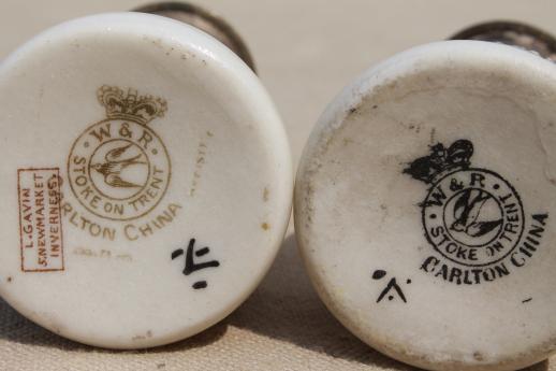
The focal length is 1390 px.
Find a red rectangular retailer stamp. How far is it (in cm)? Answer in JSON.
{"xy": [40, 219], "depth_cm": 18.2}
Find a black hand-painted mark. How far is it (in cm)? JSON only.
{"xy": [192, 261], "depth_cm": 18.1}
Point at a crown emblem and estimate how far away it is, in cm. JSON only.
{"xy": [441, 161], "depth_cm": 17.7}
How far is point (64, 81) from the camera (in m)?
0.177
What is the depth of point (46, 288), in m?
0.183
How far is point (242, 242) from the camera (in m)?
0.180
